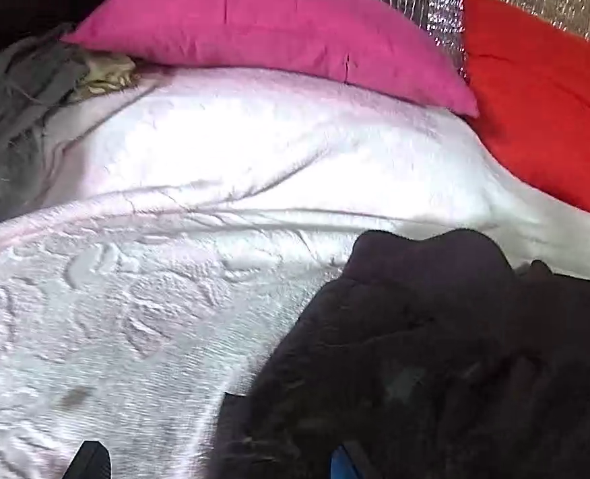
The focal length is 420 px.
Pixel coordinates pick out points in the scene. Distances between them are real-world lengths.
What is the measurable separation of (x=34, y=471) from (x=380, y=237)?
0.816 ft

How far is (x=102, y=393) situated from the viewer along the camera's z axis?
194mm

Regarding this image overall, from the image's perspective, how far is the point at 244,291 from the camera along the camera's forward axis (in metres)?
0.275

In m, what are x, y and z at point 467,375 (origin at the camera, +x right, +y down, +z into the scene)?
(0.084, 0.059, 0.177)

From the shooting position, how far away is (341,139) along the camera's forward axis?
1.297ft

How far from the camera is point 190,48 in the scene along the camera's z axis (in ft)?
1.269

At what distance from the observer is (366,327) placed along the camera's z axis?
0.627ft

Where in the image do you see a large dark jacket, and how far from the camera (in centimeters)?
(476, 418), 15.8 centimeters

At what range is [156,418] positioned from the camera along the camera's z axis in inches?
7.35

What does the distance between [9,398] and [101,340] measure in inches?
2.69

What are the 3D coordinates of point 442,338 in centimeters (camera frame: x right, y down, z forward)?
(7.4, 4.5, 19.2)

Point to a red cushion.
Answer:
[556,102]

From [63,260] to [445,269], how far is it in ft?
0.905

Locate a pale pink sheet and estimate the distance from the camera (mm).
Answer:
(17, 364), 204 mm

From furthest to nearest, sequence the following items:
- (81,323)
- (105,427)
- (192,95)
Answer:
(192,95)
(81,323)
(105,427)

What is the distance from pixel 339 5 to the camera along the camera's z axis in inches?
14.00

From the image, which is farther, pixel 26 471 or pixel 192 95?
pixel 192 95

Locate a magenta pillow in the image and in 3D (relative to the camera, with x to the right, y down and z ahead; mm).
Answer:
(267, 27), at (-17, -205, 360)

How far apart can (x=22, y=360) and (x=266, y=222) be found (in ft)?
0.722

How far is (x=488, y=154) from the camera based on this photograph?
1.606ft

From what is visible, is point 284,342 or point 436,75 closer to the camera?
point 284,342
